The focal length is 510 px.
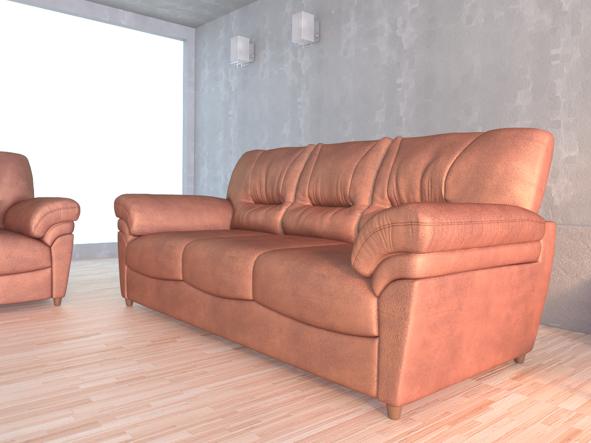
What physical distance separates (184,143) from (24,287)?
3152 millimetres

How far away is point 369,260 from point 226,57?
4.15 metres

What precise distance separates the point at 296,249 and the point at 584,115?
180cm

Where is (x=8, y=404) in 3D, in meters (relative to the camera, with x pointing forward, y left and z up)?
(1.60, 0.90, -0.57)

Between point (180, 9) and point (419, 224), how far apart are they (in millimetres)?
4467

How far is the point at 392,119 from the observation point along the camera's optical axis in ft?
12.0

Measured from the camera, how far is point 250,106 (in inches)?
193

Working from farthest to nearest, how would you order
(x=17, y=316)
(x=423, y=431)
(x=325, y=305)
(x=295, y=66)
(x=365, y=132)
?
1. (x=295, y=66)
2. (x=365, y=132)
3. (x=17, y=316)
4. (x=325, y=305)
5. (x=423, y=431)

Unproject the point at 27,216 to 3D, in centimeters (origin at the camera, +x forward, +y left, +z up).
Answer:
(289, 151, 3)

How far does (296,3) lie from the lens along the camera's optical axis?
172 inches

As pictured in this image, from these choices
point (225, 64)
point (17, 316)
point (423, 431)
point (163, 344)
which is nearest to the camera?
point (423, 431)

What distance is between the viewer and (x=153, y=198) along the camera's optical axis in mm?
2997

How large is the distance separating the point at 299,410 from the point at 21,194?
2643 mm

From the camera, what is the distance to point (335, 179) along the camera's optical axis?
2635mm

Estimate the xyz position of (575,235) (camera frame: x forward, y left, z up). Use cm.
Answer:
(259, -141, -7)

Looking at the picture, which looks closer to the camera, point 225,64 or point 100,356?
point 100,356

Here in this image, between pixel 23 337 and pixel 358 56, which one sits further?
pixel 358 56

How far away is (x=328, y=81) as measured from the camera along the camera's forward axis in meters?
4.11

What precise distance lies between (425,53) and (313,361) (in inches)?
96.5

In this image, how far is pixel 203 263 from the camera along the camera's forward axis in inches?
88.5

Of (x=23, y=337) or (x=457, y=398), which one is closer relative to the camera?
(x=457, y=398)

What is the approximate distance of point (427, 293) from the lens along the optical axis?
1477 mm

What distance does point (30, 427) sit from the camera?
145 centimetres
